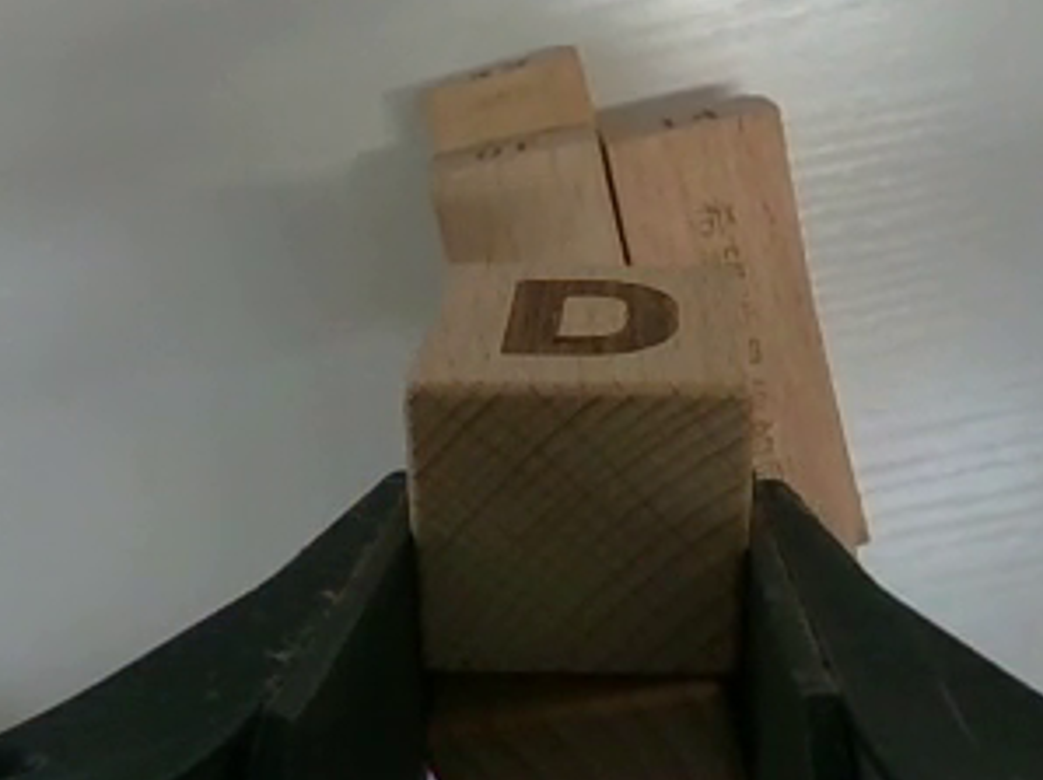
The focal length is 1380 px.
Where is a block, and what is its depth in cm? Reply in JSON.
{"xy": [579, 410], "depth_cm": 11.6}
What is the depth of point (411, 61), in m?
0.210
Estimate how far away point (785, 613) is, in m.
0.100
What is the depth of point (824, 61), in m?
0.215
